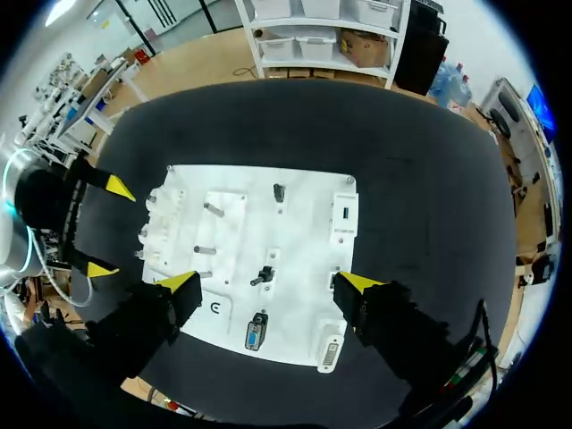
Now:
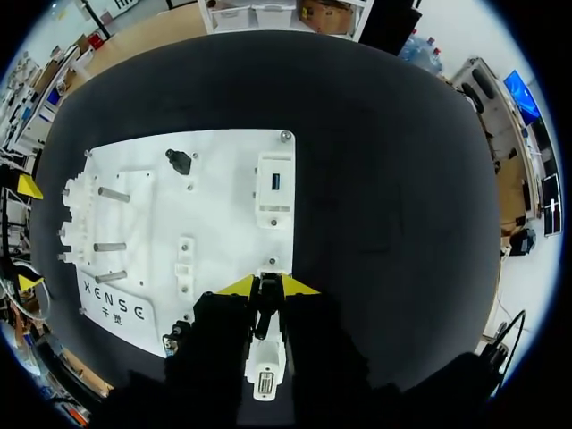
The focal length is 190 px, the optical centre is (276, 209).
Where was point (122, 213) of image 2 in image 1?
[215, 225]
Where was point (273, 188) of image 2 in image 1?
[344, 217]
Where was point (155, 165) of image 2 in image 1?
[247, 191]
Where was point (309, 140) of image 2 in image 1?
[365, 182]
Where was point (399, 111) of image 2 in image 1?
[430, 156]
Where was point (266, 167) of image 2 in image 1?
[339, 203]
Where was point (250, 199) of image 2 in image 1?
[327, 224]
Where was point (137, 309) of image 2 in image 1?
[213, 305]
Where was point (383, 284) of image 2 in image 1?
[412, 292]
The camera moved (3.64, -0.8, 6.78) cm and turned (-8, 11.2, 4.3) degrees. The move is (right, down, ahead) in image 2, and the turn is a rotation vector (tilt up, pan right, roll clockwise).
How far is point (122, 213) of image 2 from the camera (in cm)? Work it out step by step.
Match in image 1: (215, 225)
Lens distortion: too large to triangulate
Estimated depth ≈ 15.2 cm
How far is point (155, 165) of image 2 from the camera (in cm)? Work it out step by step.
Match in image 1: (247, 191)
Lens distortion: too large to triangulate
Estimated depth ≈ 16.3 cm
